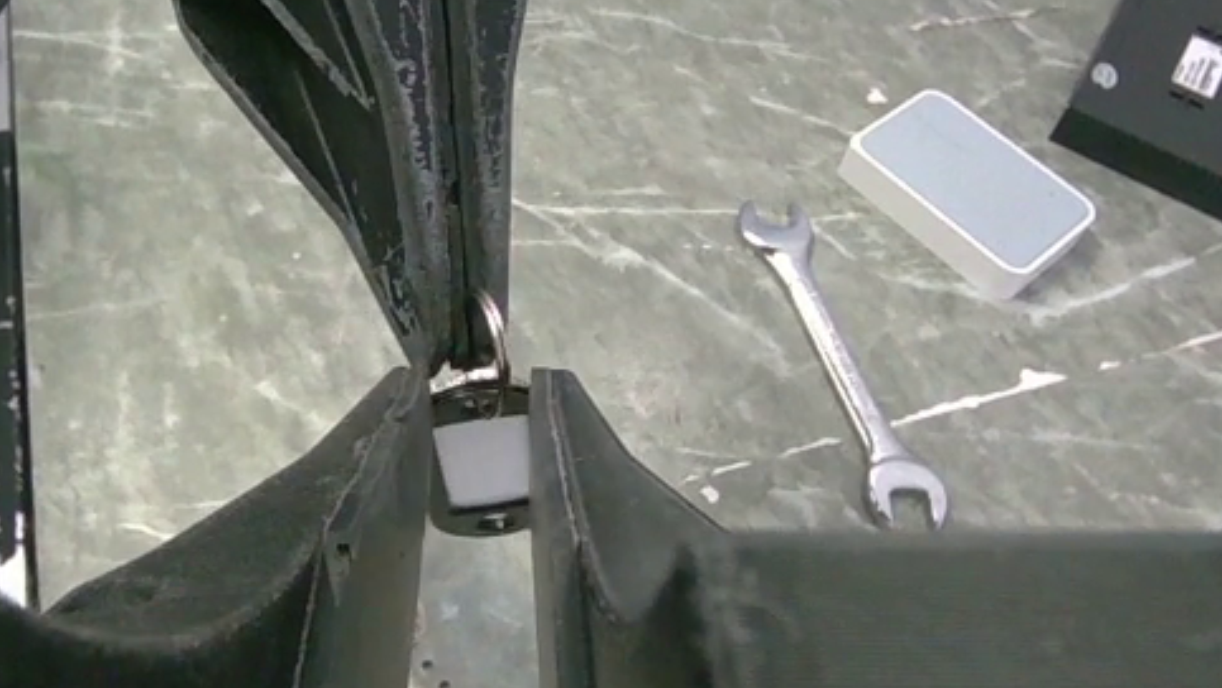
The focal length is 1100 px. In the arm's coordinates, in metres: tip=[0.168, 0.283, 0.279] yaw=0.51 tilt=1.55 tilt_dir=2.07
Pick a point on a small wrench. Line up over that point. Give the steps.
Small wrench: at (783, 244)
Going straight down, the gripper lands at: (477, 445)
Offset right in the picture ≈ 0.146 m
Offset up in the picture ≈ 0.248 m
Picture right, in the arm's axes = (cos(yaw), sin(yaw)) = (cos(0.51), sin(0.51)) = (0.873, 0.488)
Picture up, in the arm's axes = (-sin(yaw), cos(yaw)) = (-0.488, 0.873)
Move = offset right × picture right + offset up × picture up = 0.146 × (0.873, 0.488) + 0.248 × (-0.488, 0.873) = (0.006, 0.288) m
Target = tip + move = (0.168, 0.283) + (0.006, 0.288) = (0.174, 0.571) m
Distance to move = √(0.006² + 0.288²) = 0.288 m
Lined up before the move (within 0.02 m)? 0.288 ≥ 0.02, so no
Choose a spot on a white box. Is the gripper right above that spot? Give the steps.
White box: at (990, 211)
Going straight down, the gripper lands at: (477, 445)
Offset right in the picture ≈ 0.242 m
Offset up in the picture ≈ 0.260 m
Picture right, in the arm's axes = (cos(yaw), sin(yaw)) = (cos(0.51), sin(0.51)) = (0.873, 0.488)
Picture up, in the arm's axes = (-sin(yaw), cos(yaw)) = (-0.488, 0.873)
Move = offset right × picture right + offset up × picture up = 0.242 × (0.873, 0.488) + 0.260 × (-0.488, 0.873) = (0.084, 0.345) m
Target = tip + move = (0.168, 0.283) + (0.084, 0.345) = (0.252, 0.628) m
Distance to move = √(0.084² + 0.345²) = 0.355 m
Lined up (within 0.02 m)? 0.355 ≥ 0.02, so no
